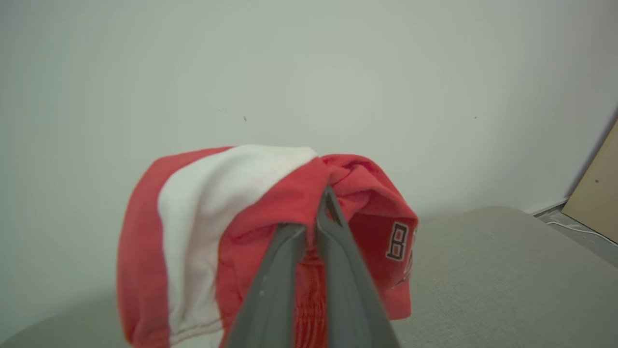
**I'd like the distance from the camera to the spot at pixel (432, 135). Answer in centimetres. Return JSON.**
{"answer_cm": 52.6}

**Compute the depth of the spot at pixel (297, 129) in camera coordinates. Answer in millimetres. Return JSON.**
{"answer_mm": 419}

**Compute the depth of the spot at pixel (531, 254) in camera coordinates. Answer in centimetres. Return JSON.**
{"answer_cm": 43.0}

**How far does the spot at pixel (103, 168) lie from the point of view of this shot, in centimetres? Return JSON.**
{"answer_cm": 34.8}

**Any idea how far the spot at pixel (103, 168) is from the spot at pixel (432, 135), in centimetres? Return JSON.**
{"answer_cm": 62.8}

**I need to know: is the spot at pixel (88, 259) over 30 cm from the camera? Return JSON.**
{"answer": true}

